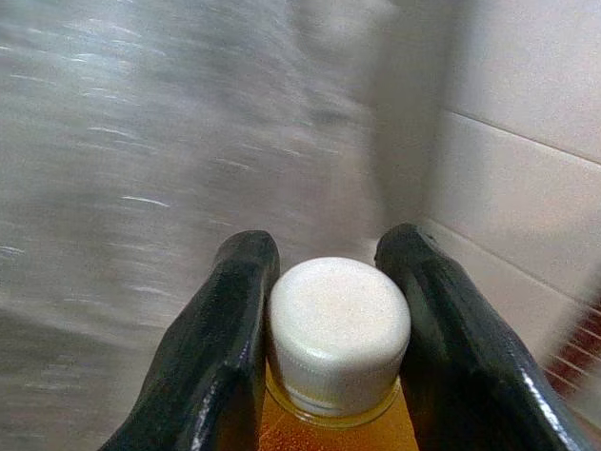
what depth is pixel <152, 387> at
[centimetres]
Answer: around 5.7 cm
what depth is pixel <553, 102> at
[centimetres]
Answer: around 51.9 cm
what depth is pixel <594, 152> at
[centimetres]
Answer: around 51.2 cm
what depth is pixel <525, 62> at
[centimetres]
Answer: around 51.7 cm
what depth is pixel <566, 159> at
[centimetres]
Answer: around 54.1 cm
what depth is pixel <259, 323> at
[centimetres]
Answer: around 6.6 cm
